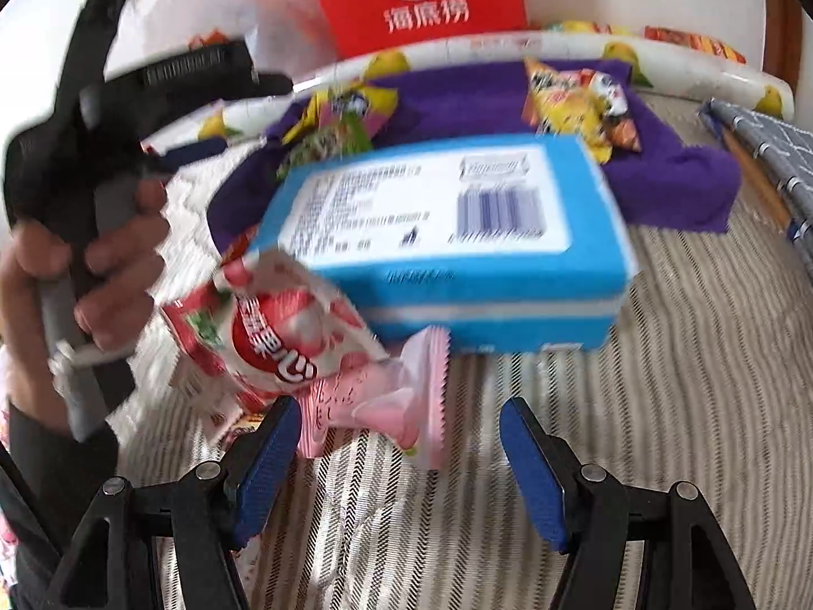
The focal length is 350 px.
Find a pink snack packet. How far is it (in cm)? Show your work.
Location: (395, 397)
Edge pixels: (305, 390), (443, 398)
Size in pixels = √((443 − 305)² + (398 − 390)²) = 138 px
True size ≈ 5.5 cm
Distance = focal length × true size ÷ size in pixels = 350 × 5.5 ÷ 138 = 13.9 cm
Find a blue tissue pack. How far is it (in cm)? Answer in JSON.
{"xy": [499, 241], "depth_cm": 11.0}
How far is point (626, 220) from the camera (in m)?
0.168
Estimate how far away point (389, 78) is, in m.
0.302
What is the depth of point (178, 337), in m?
0.111
